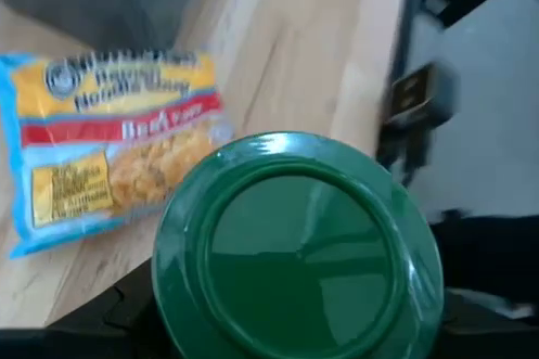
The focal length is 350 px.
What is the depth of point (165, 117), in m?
0.192
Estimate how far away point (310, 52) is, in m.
0.297
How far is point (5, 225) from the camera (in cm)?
19.6
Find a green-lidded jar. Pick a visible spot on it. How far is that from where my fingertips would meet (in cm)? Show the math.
Where the fingertips would meet: at (253, 251), depth ~ 11.0 cm
Green-lidded jar: at (296, 252), depth ~ 5.9 cm
Forward = object depth - fingertip depth = 5.9 - 11.0 = -5.1 cm
Right of the fingertips ~ 0.3 cm
Down from the fingertips ~ -0.9 cm
Total distance = sqrt(forward**2 + right**2 + down**2) = sqrt((-5.1)**2 + 0.3**2 + (-0.9)**2) = 5.2 cm
